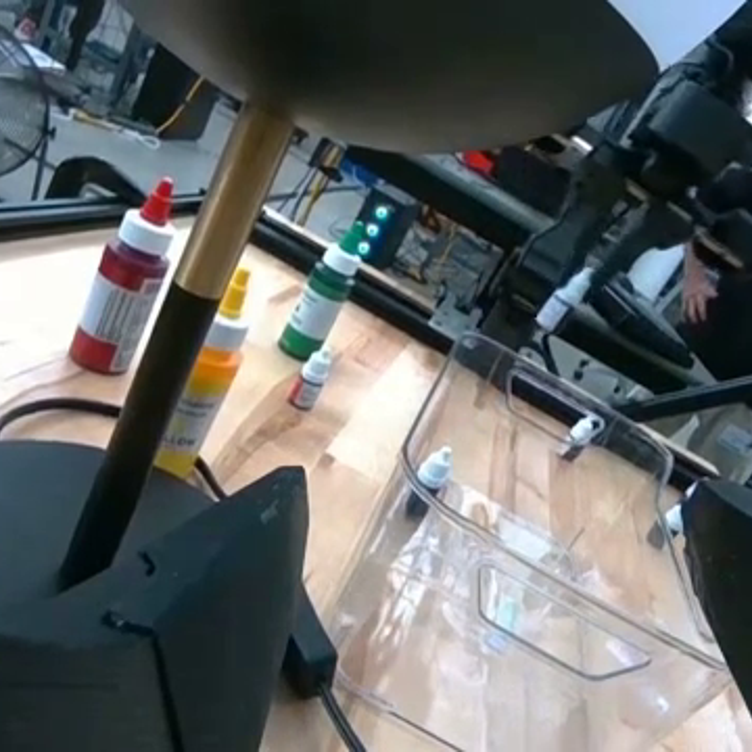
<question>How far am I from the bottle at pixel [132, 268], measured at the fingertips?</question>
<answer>0.353 metres</answer>
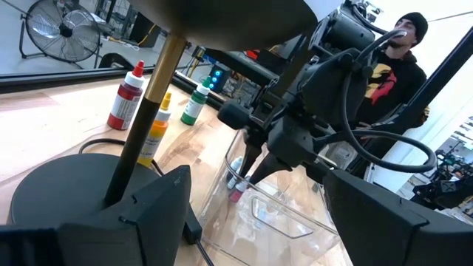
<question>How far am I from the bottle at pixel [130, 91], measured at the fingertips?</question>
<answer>0.352 metres</answer>
